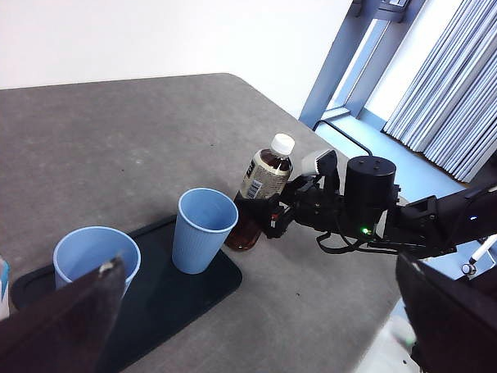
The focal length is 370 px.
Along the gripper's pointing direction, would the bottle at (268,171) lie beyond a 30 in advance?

no

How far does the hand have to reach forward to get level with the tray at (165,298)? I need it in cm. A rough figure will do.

31

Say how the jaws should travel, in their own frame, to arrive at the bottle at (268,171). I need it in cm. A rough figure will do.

right: 1, down: 11, forward: 39

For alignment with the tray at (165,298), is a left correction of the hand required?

yes

